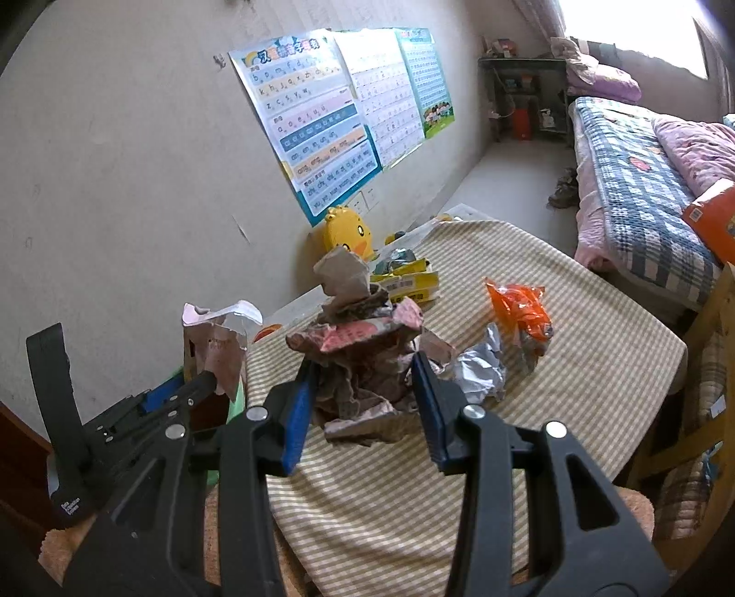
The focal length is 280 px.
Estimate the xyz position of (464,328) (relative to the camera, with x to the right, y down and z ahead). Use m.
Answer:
(0.134, 0.055, 0.366)

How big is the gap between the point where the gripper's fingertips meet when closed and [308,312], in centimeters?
37.2

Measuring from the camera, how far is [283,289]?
813 millimetres

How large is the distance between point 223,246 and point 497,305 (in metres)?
0.62

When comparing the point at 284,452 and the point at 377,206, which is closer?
the point at 284,452

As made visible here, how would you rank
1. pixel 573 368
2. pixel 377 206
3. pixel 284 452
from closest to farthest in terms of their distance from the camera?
pixel 284 452
pixel 573 368
pixel 377 206

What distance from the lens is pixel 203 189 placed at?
1.818 feet

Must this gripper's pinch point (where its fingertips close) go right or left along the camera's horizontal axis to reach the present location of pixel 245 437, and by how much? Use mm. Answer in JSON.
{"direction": "left", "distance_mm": 34}

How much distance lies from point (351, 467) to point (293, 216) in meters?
0.68

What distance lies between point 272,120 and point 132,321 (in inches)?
24.22

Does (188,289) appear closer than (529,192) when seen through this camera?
Yes

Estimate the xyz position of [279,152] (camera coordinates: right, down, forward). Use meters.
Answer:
(-0.235, -0.369, 0.684)

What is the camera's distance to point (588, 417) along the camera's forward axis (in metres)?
0.22

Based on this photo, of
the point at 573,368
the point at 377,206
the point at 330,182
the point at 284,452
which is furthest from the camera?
the point at 377,206

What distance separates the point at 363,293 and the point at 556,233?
4.155ft

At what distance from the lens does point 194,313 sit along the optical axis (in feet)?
0.66

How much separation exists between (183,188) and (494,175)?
1.66m

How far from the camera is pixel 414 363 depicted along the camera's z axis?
110mm

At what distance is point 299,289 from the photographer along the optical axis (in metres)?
0.86

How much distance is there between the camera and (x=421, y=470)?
0.25 metres

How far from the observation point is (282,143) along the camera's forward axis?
67.9 centimetres

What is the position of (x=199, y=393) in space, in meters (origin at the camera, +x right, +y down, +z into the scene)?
(-0.126, 0.080, 0.177)

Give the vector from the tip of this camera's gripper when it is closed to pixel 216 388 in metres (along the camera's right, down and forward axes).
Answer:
(-0.127, 0.048, 0.075)

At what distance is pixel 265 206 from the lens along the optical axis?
0.70 meters

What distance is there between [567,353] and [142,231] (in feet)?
2.59

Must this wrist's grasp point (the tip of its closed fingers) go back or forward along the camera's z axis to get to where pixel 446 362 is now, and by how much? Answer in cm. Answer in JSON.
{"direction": "forward", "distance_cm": 19.3}

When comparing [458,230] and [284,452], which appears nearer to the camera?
[284,452]
